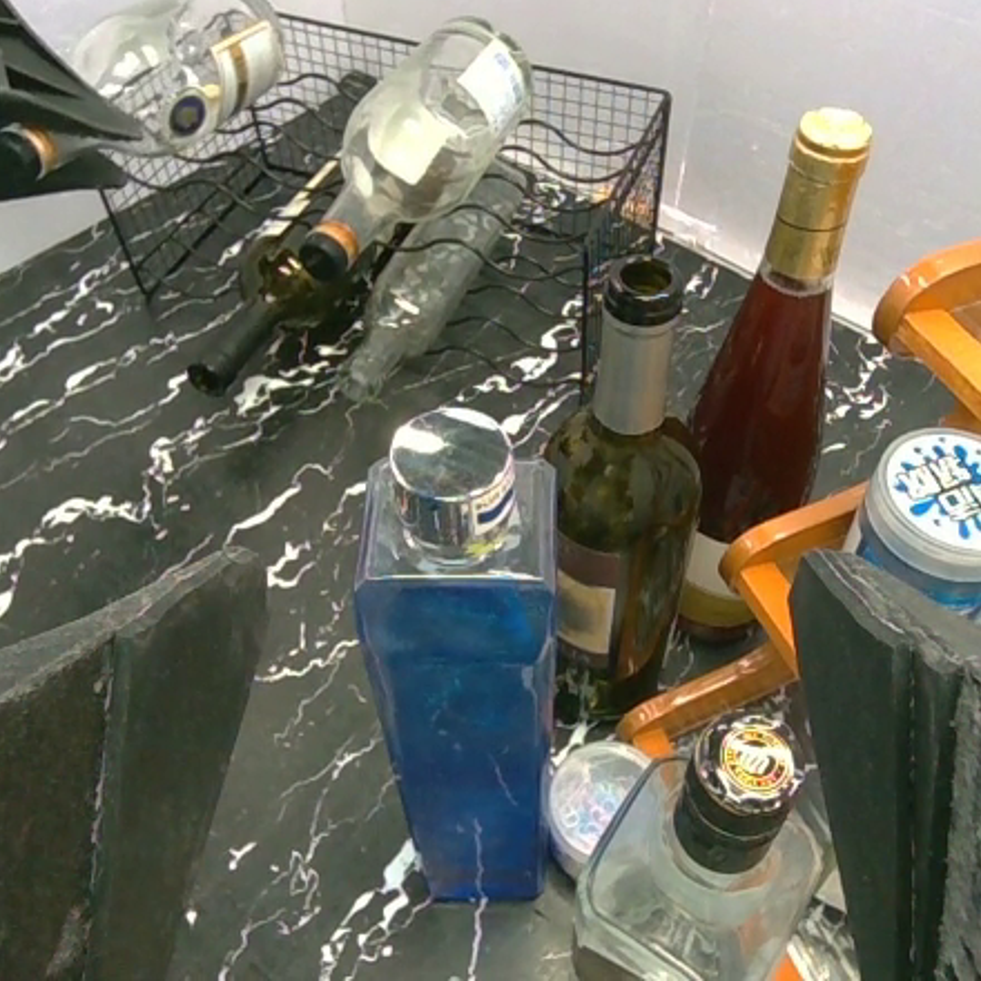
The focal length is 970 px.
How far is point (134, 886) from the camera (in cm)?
10.4
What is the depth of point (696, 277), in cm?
80.9
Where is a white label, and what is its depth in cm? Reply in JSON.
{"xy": [491, 79], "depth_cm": 65.2}
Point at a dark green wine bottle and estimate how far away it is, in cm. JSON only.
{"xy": [623, 458], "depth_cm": 39.7}
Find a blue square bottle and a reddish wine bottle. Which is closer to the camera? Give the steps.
Blue square bottle: at (458, 513), depth ≈ 25.9 cm
Reddish wine bottle: at (759, 400), depth ≈ 44.4 cm
Comparison: 25.9 < 44.4
Answer: blue square bottle
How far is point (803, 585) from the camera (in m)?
0.14
